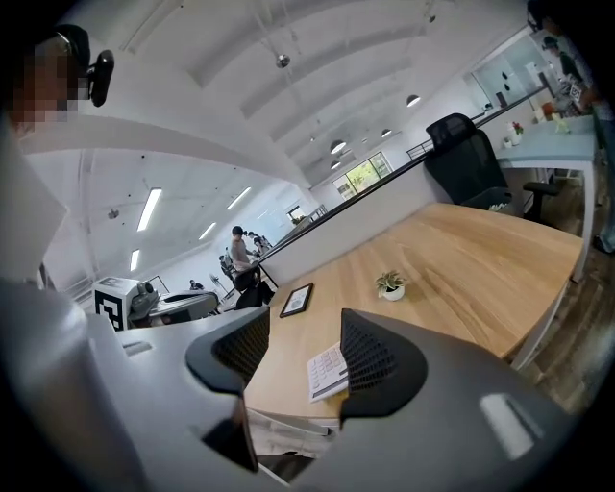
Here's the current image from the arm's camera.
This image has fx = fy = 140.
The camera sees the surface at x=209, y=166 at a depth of 10.8 feet.
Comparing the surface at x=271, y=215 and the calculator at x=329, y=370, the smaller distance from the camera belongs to the calculator at x=329, y=370.
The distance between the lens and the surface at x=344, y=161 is 19.6 feet.
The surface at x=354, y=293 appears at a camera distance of 1.7 feet.
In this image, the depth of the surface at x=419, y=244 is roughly 1.6 feet.
